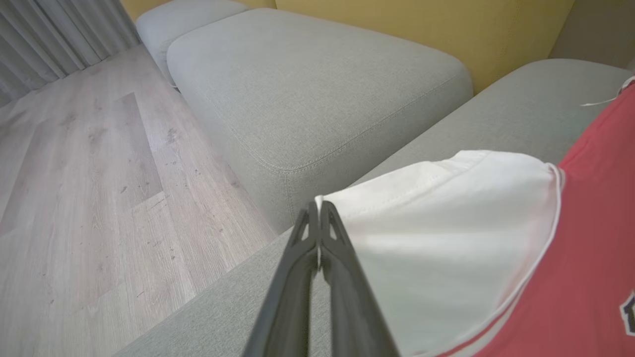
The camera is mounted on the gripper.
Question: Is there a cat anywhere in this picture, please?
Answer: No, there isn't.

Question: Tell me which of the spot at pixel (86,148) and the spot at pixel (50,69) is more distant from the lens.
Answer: The spot at pixel (50,69).

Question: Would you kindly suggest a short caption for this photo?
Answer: Gripper reaching for a garment on a sofa

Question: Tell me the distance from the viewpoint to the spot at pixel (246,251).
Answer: Around 0.705 m.

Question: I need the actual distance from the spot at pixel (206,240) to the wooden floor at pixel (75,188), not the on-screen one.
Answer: Around 0.815 m.

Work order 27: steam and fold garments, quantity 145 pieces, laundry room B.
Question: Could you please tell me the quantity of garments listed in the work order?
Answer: The work order lists 145 pieces.

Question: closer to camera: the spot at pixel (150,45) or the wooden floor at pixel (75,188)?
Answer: The wooden floor at pixel (75,188).

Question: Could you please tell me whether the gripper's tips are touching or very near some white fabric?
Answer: Yes, the gripper's tips are right at the edge of the white fabric.

